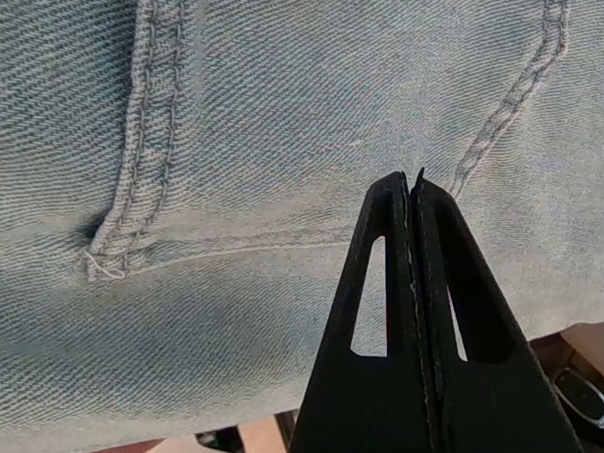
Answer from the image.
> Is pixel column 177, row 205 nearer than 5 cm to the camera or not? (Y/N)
N
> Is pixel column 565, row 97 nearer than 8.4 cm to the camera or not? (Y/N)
N
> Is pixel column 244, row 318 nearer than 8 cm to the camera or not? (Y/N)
N
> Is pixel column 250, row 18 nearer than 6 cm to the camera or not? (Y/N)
N
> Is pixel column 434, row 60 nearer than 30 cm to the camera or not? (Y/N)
Y
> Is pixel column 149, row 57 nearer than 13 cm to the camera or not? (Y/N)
Y
